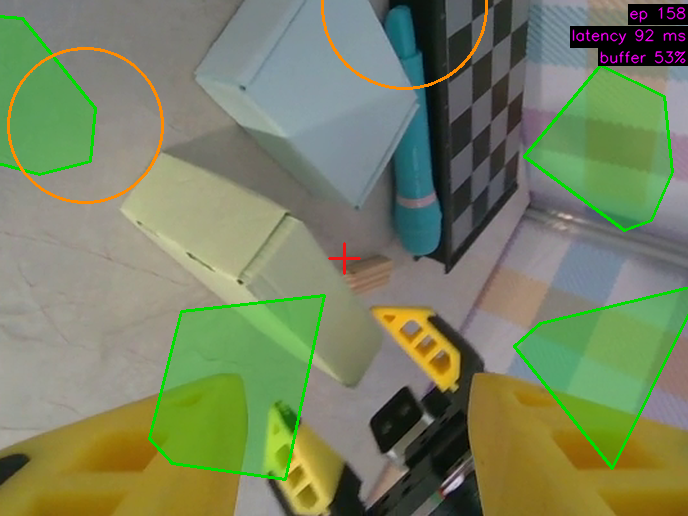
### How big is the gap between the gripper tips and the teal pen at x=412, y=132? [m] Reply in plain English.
Measured at the fingertips, my distance to the teal pen at x=412, y=132 is 0.357 m.

